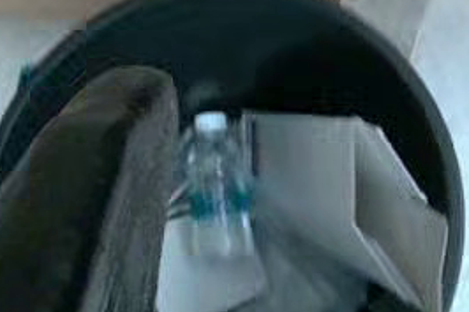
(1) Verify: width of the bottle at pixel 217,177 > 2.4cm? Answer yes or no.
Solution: yes
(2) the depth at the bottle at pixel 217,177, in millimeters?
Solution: 620mm
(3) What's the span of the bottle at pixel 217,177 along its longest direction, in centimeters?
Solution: 12.6cm
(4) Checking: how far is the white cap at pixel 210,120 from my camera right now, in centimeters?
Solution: 63.2cm
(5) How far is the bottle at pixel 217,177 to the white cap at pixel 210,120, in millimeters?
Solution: 50mm
